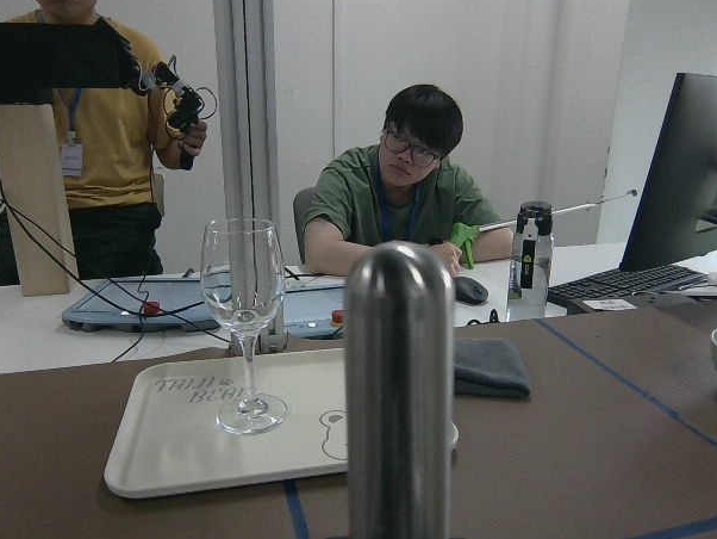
Estimate the distance between the camera and the spot at pixel (43,123). Answer: Around 113.1 cm
What's the depth to the spot at pixel (413,189)? Answer: Around 152.0 cm
Is it the spot at pixel (411,332) or the spot at pixel (617,515) that's closer to the camera? Answer: The spot at pixel (411,332)
What distance separates the spot at pixel (394,335) from the camera? Answer: Around 9.2 cm
What is the distance between the camera and the spot at pixel (563,69)? Answer: Around 236.5 cm
